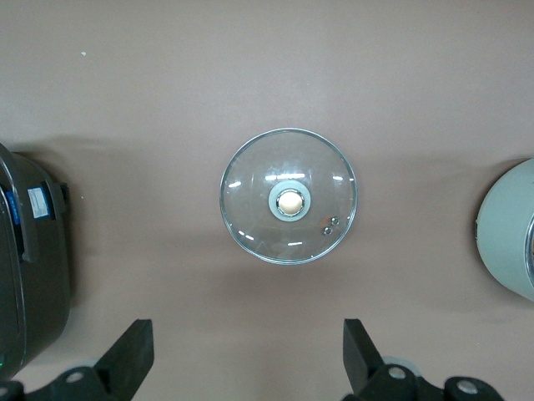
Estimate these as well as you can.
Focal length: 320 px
Horizontally, the lid seen at (x=289, y=192) is offset from the gripper to the right.
To face the lid seen at (x=289, y=192) head-on, the arm should shift in its camera frame up.
Along the gripper's pointing direction, the lid seen at (x=289, y=192) lies ahead of the fingertips by 37 cm.
